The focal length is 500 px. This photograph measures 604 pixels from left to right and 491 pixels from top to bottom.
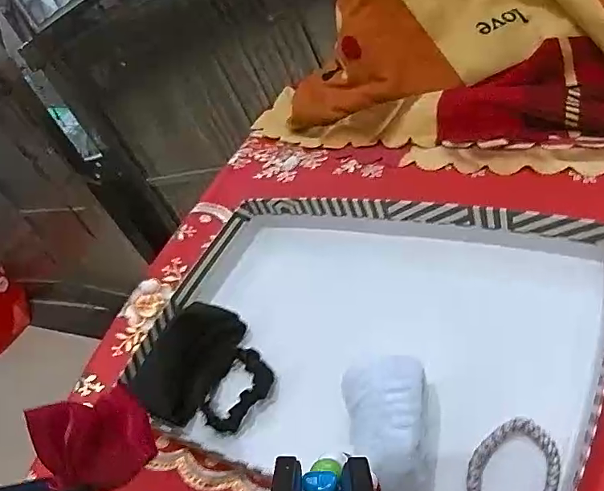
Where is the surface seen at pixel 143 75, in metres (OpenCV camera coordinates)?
(-0.339, -0.383, 1.003)

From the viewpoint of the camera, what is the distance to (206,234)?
1.714ft

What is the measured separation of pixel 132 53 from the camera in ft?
3.16

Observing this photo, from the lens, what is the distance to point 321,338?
359 mm

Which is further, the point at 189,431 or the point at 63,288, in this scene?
the point at 63,288

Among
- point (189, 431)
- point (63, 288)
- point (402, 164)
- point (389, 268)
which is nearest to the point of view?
point (189, 431)

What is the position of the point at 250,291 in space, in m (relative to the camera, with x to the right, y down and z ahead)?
(-0.045, 0.039, 0.428)

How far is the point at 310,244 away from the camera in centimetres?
44.1

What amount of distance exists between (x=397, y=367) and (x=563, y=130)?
315 mm

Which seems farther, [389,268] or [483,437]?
[389,268]

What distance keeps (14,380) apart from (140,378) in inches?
80.48

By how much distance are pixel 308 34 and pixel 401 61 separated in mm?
320

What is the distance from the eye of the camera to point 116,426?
0.21 m

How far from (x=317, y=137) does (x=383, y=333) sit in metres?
0.31

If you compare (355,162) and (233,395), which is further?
(355,162)

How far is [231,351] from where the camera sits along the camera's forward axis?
1.211ft

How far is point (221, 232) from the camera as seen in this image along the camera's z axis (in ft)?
1.48

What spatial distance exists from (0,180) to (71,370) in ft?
2.65

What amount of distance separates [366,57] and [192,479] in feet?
1.56

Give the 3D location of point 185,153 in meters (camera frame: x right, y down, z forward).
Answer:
(-0.275, -0.227, 1.150)

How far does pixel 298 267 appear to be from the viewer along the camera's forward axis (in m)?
0.43

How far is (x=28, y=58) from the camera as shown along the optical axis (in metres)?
1.05

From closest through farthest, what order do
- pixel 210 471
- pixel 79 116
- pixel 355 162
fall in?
1. pixel 210 471
2. pixel 355 162
3. pixel 79 116
